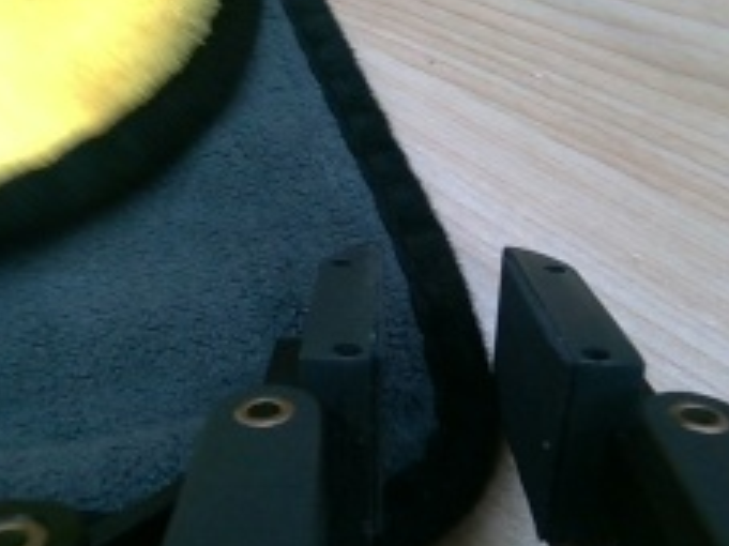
what depth is the point at <130, 396> at
The point at <130, 396> sits about 0.095 metres away.
How far away does the point at <390, 348> sit from the point where this was shot?
The camera is 0.100 metres from the point at <390, 348>.
In this photo, does the grey cloth at <24, 364> lie less than 0.21 metres from the point the shot was taken from? Answer missing if you can't see it.
Yes.
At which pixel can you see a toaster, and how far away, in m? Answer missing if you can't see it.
missing
